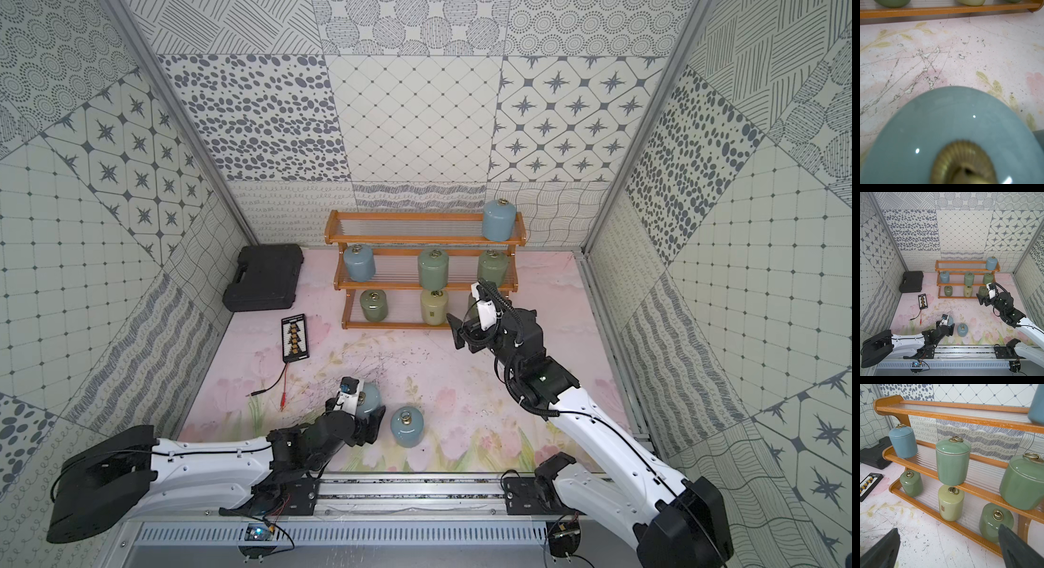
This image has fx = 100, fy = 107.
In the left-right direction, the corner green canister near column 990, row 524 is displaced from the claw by 10.1 cm right.
